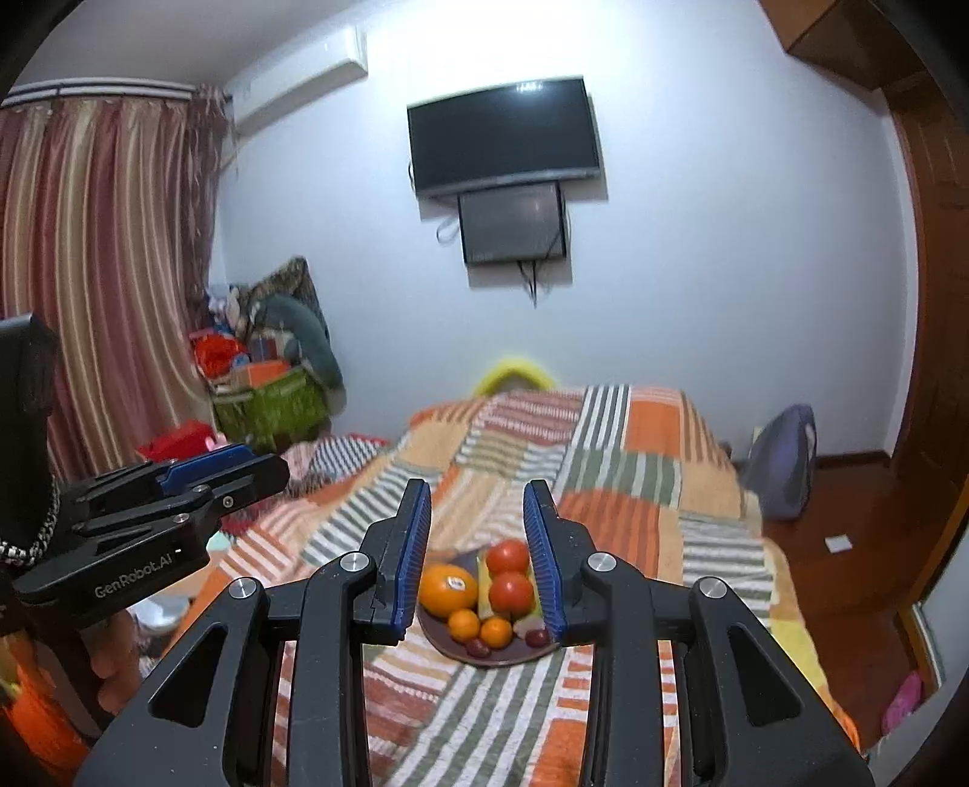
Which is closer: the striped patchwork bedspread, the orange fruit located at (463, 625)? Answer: orange fruit
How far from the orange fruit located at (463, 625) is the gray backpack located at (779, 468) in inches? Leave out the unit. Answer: 54.3
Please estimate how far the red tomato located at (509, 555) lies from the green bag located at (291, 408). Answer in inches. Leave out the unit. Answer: 59.2
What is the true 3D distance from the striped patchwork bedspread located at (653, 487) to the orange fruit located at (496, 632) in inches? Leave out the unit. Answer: 14.3
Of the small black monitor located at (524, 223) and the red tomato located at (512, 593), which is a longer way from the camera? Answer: small black monitor
